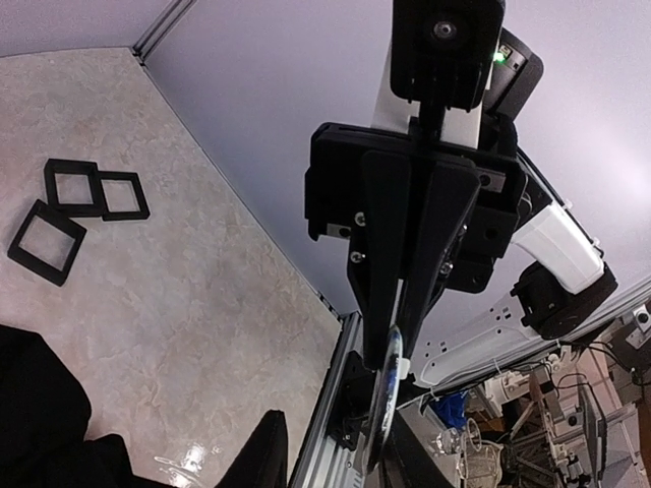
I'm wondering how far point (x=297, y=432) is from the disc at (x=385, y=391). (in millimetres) ~445 mm.
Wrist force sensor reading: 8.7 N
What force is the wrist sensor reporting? The wrist sensor is reporting 8.7 N.
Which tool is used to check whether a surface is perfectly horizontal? A spirit level
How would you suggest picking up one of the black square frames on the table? Grip one of its sides gently, with one finger inside the opening and the other outside.
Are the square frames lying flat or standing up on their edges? They are lying flat on the table.
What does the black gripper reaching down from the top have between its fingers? A thin, shiny object seen edge-on
